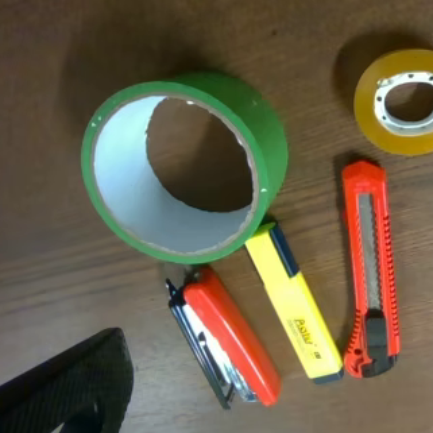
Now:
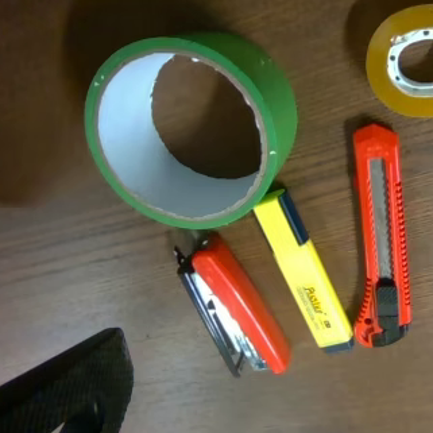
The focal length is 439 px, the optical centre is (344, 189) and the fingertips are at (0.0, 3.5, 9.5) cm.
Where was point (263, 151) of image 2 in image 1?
[254, 189]
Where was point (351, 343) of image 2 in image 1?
[341, 374]
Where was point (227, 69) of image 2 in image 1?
[220, 111]
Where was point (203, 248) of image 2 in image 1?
[194, 281]
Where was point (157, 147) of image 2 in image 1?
[151, 183]
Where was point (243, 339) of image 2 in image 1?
[233, 370]
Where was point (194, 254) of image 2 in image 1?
[186, 286]
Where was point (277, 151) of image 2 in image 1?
[268, 189]
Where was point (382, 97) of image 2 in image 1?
[369, 136]
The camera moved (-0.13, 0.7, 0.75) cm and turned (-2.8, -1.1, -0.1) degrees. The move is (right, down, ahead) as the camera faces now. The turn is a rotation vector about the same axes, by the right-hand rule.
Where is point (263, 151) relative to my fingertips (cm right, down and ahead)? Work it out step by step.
Match in image 1: (254, 189)
Lens distortion: small
Corrected for the turn = (254, 189) rotated by (2.8, 1.1, 0.1) degrees = (263, 167)
Disparity in y = 167 - 151 = 16 px
Pixels from centre = 167 - 189 = -22 px
Depth = (focal length * move down - pixels from centre * move ahead) / disparity = (439 * 0.7 - (-22) * 0.75) / 16 = (307.3 - (-16.5)) / 16 = 323.8 / 16 = 20.2 cm
Right of the camera = (x - centre x) * depth / focal length = (263 - 344) * 20.2 / 439 = -3.7 cm
Down from the camera = (y - centre y) * depth / focal length = (151 - 189) * 20.2 / 439 = -1.7 cm
Offset = (right, down, depth) - fingertips = (-3.7, -1.7, 20.2) - (0.0, 3.5, 9.5) = (-3.7, -5.2, 10.7) cm
Between the fingers? no
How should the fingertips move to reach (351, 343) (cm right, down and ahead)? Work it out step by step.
Match in image 1: (341, 374)
Lens distortion: small
Corrected for the turn = (341, 374) rotated by (2.8, 1.1, 0.1) degrees = (349, 349)
Disparity in y = 349 - 343 = 6 px, too small to triangulate
Depth by eye ~ 28.5 cm
Right of the camera = (x - centre x) * depth / focal length = (351 - 344) * 28.5 / 439 = 0.5 cm
Down from the camera = (y - centre y) * depth / focal length = (343 - 189) * 28.5 / 439 = 10.0 cm
Offset = (right, down, depth) - fingertips = (0.5, 10.0, 28.5) - (0.0, 3.5, 9.5) = (0.5, 6.5, 19.0) cm
Between the fingers? no
